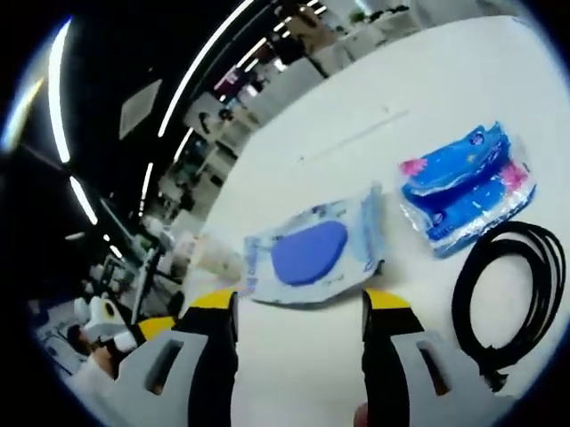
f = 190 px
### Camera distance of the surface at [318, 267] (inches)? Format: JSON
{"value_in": 7.5}

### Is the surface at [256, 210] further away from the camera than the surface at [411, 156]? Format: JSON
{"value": true}

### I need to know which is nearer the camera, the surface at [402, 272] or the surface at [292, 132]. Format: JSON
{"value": "surface at [402, 272]"}

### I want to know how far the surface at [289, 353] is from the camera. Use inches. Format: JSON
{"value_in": 6.3}

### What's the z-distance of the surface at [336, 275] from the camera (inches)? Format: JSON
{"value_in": 6.8}

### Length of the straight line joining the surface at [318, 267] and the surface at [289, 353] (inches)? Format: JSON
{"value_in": 4.1}

